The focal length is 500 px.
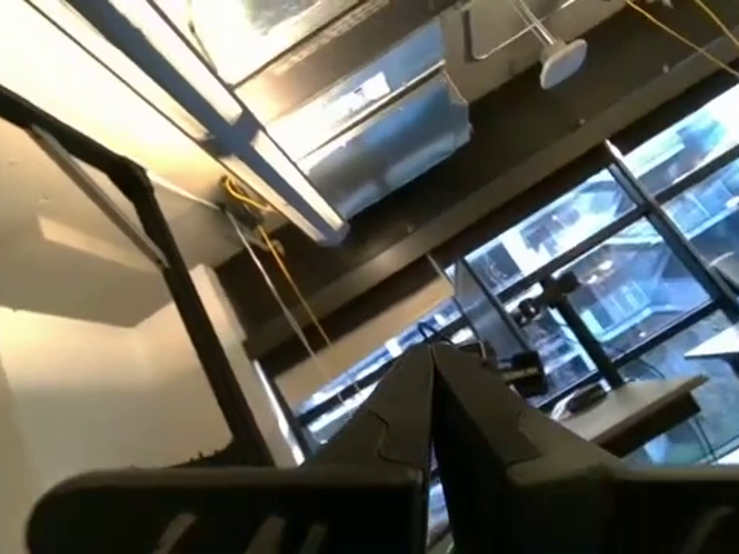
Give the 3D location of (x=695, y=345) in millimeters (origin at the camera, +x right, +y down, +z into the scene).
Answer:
(2260, 476, 3355)

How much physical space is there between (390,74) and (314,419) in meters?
2.52

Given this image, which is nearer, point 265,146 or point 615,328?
point 265,146

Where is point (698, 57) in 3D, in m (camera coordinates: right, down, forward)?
(2.378, -1.588, 3.496)

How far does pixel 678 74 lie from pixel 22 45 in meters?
3.91

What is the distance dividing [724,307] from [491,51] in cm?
238.1

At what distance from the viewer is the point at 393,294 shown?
3.77 metres

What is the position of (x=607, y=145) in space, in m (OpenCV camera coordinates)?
(1.750, -0.967, 3.597)

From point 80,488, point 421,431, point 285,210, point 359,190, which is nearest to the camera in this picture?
point 80,488

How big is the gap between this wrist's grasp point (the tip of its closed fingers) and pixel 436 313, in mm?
3635

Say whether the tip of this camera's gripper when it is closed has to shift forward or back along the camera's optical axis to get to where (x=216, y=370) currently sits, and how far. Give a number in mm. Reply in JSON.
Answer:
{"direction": "forward", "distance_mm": 757}

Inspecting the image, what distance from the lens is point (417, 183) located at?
3715 mm

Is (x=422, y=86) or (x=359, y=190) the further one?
(x=359, y=190)

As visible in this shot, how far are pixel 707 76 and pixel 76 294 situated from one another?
4561 mm

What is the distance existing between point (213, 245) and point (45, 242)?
110.8 centimetres

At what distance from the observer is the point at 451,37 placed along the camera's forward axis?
3057 mm

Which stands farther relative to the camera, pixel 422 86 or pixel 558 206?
pixel 558 206

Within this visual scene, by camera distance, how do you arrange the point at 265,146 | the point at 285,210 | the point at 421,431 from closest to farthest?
the point at 421,431
the point at 265,146
the point at 285,210

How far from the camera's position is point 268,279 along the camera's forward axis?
3.82 metres

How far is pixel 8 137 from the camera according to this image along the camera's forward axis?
214.5cm

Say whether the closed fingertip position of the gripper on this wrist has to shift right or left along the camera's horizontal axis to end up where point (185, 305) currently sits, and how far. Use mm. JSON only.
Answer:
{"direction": "left", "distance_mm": 338}

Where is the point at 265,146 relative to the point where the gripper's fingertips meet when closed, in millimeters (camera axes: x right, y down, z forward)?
(-401, -505, 1778)

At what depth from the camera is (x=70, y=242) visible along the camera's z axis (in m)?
2.80

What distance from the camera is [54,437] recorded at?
7.869 ft

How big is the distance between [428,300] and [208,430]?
1.78 m

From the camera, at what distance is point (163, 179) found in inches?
112.27

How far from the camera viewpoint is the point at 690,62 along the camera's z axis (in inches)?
137.63
